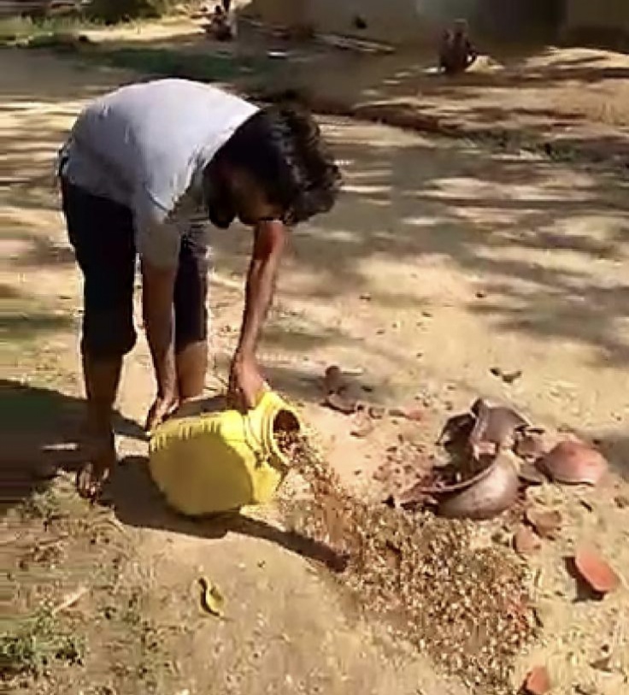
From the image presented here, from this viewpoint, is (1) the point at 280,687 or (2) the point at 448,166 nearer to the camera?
(1) the point at 280,687

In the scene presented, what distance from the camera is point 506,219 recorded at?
6410 mm

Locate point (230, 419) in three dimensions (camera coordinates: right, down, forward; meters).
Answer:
(-0.20, 0.17, 3.41)

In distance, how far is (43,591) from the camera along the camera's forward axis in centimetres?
344

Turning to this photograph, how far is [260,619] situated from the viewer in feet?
10.9

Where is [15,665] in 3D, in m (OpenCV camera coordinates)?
(-0.67, 0.71, 3.17)

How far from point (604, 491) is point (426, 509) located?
507mm

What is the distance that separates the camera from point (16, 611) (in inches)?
132

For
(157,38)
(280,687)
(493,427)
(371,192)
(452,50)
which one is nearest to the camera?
(280,687)

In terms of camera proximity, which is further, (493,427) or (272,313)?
(272,313)

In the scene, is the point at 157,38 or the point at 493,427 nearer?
the point at 493,427

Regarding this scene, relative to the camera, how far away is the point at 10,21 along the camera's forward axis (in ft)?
53.5

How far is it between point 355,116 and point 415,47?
3040mm

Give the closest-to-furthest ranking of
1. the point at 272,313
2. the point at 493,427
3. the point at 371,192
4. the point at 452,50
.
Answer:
the point at 493,427, the point at 272,313, the point at 371,192, the point at 452,50

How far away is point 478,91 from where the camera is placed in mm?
10000

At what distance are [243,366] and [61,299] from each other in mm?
2126

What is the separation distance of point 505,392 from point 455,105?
17.8 ft

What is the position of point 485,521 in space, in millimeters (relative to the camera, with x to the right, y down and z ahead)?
(441, 449, 3654)

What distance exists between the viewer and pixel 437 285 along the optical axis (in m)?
5.43

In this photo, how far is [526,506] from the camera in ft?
12.2

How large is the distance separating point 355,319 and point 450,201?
1.81 metres

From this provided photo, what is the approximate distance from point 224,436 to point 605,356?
1.77m

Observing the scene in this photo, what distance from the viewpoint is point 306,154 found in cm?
306
